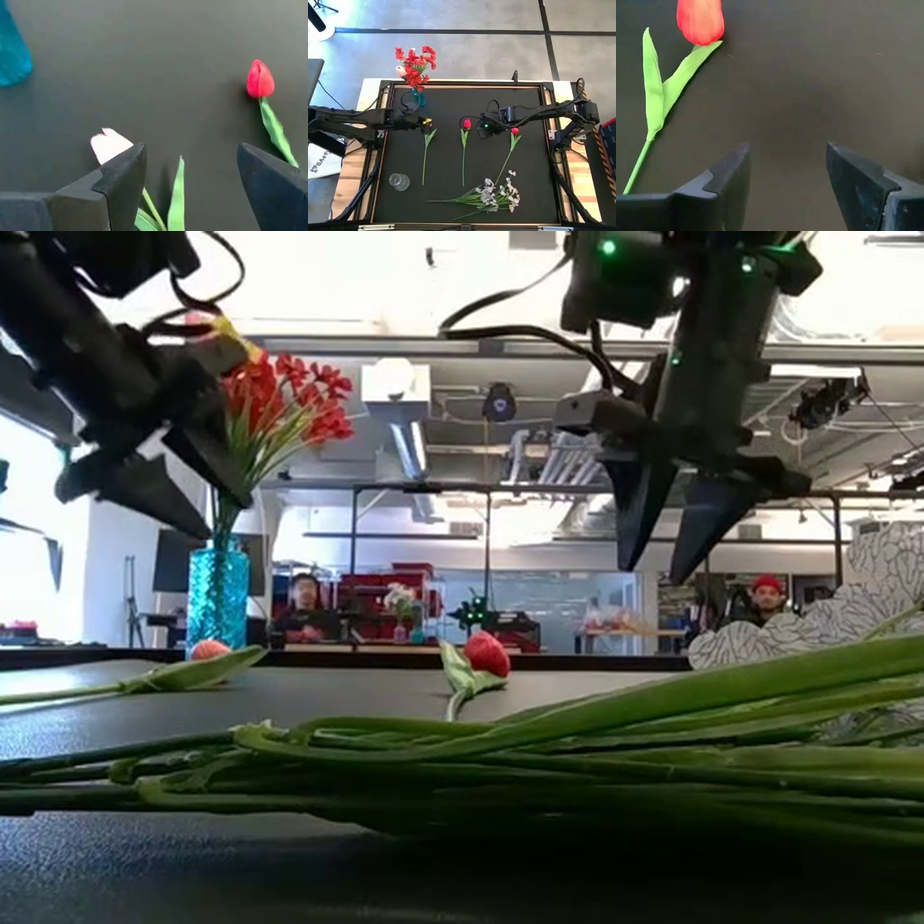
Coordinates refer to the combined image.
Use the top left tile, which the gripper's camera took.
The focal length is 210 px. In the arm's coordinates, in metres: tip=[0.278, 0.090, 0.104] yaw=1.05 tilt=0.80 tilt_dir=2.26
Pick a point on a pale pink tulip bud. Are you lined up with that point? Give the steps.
Pale pink tulip bud: pixel (111, 144)
Where the gripper would land, going straight down: (148, 176)
Gap right in the picture ≈ -0.041 m
Gap up in the picture ≈ 0.023 m
Picture right, in the arm's axes = (cos(yaw), sin(yaw)) = (cos(1.05), sin(1.05)) = (0.498, 0.867)
Picture up, in the arm's axes = (-sin(yaw), cos(yaw)) = (-0.867, 0.498)
Move = gap right · picture right + gap up · picture up = -0.041 · (0.498, 0.867) + 0.023 · (-0.867, 0.498) = (-0.040, -0.024) m
Goal = tip + move = (0.278, 0.090) + (-0.040, -0.024) = (0.238, 0.066) m
Distance to move = √((-0.040)² + (-0.024)²) = 0.047 m
Lined up (within 0.02 m)? 0.047 ≥ 0.02, so no
